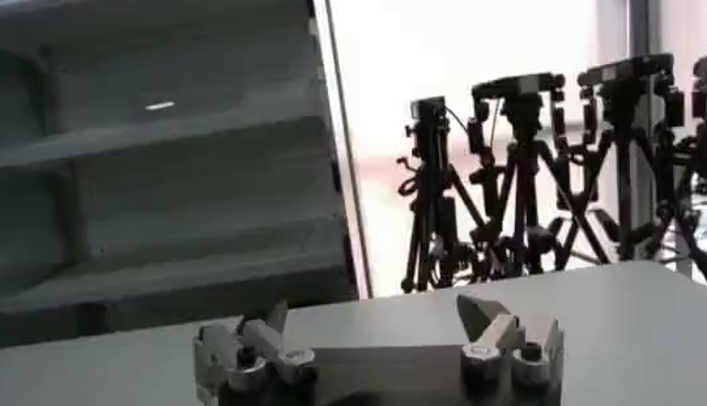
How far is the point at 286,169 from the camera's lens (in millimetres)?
1381

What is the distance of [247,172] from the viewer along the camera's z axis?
1.39 m

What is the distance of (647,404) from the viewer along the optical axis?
29.7 centimetres

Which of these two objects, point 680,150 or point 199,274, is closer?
point 199,274

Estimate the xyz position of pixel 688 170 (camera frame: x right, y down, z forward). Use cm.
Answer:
(89.0, -8.7, 112.0)

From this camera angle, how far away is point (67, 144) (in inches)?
40.64

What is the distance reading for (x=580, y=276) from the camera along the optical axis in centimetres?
53.1

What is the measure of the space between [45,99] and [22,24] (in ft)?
1.02

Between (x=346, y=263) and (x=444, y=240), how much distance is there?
0.873 feet

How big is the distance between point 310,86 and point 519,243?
2.589 ft

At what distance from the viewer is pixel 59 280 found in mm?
1226

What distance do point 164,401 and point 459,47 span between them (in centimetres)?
143.9

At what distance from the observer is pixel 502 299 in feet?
1.64

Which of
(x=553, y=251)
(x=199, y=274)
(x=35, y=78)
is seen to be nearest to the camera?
(x=199, y=274)

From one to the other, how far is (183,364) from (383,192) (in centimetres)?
112.1

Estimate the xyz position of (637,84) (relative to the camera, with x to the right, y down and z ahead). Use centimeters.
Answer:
(74.2, -31.0, 111.4)

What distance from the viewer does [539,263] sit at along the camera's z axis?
1.17 meters

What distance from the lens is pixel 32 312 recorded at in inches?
47.30

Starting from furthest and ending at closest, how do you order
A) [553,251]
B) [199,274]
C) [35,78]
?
[35,78], [553,251], [199,274]

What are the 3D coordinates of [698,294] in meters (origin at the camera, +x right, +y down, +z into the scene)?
(0.362, 0.096, 0.436)

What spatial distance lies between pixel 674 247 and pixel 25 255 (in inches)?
71.15

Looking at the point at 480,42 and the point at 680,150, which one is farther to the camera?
the point at 480,42

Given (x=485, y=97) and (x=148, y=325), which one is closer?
(x=485, y=97)
